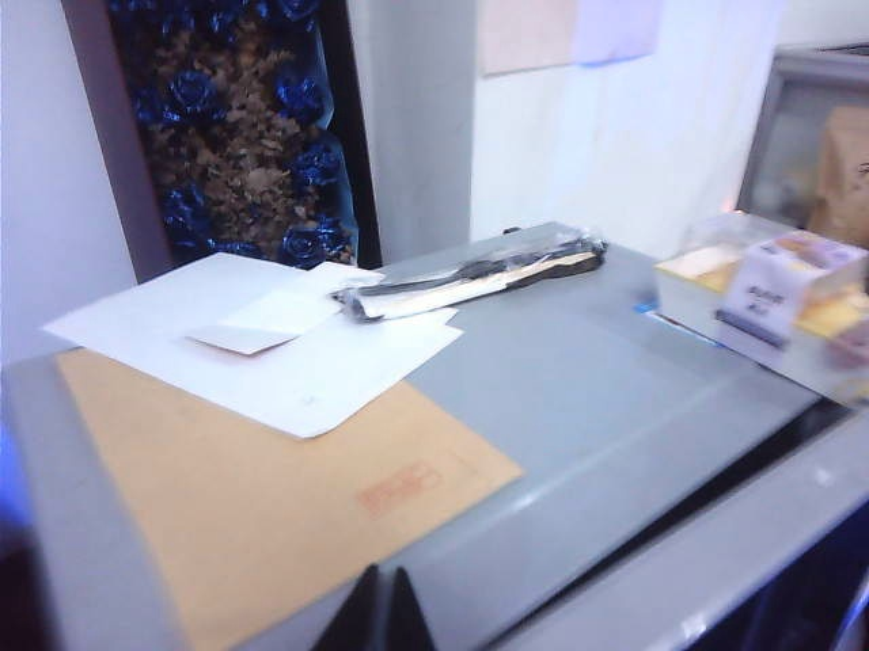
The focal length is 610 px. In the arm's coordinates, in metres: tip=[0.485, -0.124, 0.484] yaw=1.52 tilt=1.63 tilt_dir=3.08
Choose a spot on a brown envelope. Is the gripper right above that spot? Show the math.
Brown envelope: at (257, 494)
Where the gripper would land: below the picture
Gap right in the picture ≈ -0.074 m
Gap up in the picture ≈ 0.134 m
Picture right, in the arm's axes = (cos(yaw), sin(yaw)) = (cos(1.52), sin(1.52)) = (0.051, 0.999)
Picture up, in the arm's axes = (-sin(yaw), cos(yaw)) = (-0.999, 0.051)
Move = gap right × picture right + gap up × picture up = -0.074 × (0.051, 0.999) + 0.134 × (-0.999, 0.051) = (-0.138, -0.067) m
New position = tip + move = (0.485, -0.124) + (-0.138, -0.067) = (0.347, -0.191) m
Distance to move = √((-0.138)² + (-0.067)²) = 0.153 m
Lined up (within 0.02 m)? 0.153 ≥ 0.02, so no
